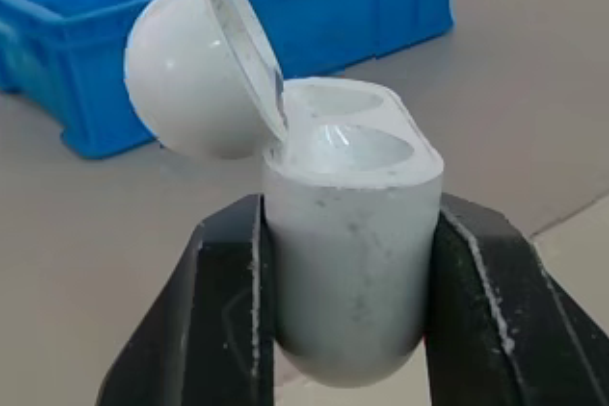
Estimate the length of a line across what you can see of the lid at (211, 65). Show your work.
True size ≈ 1.9 cm
Edges: (133, 105), (267, 38)
Apparent size = √((267 - 133)² + (105 - 38)²) = 150 px
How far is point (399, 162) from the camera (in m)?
0.083
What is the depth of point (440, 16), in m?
0.555
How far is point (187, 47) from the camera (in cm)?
8.2
